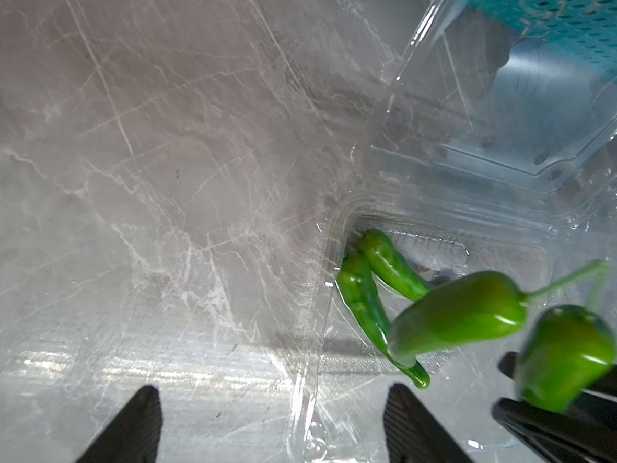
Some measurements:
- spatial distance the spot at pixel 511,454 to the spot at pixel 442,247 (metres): 0.206
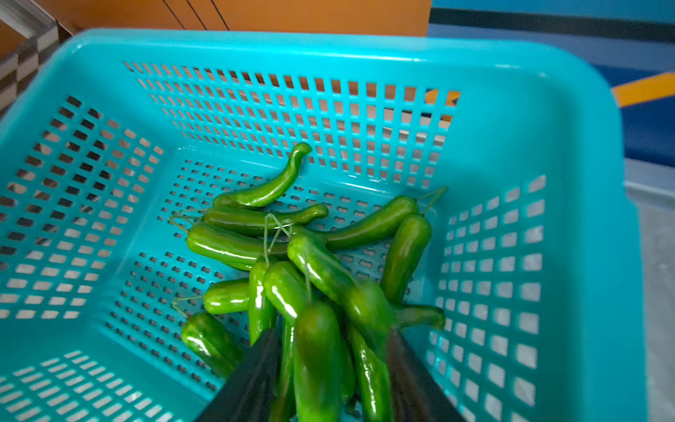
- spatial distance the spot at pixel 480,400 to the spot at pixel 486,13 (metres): 0.203
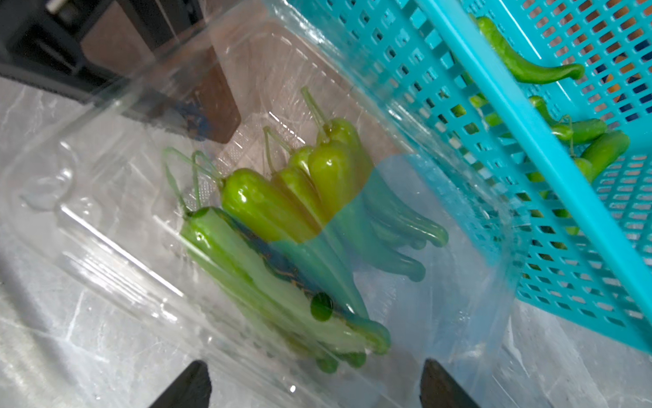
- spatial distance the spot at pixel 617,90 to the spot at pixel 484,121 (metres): 0.239
